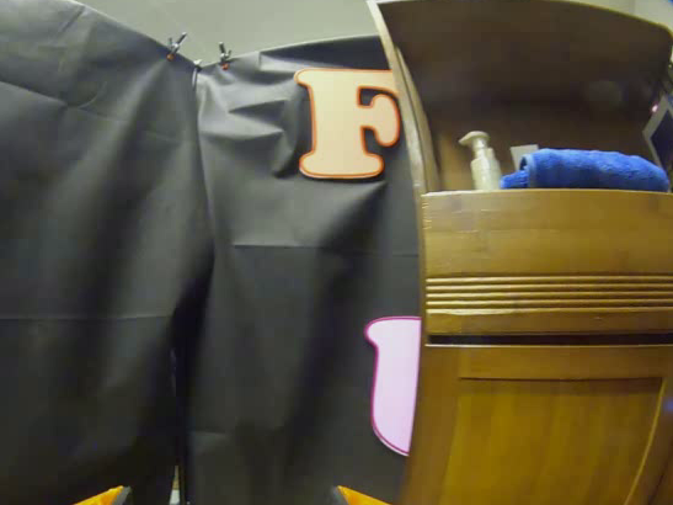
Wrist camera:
Which one is deeper in the image, pixel (271, 275) or the pump bottle seen at (482, 161)?
A. pixel (271, 275) B. the pump bottle seen at (482, 161)
Answer:
A
If I'm looking through this camera, how far away is pixel (217, 425)?
A. 571 mm B. 297 mm
Answer:
A
What depth does the camera see pixel (240, 68) at?
A. 871 mm B. 556 mm
Answer:
A
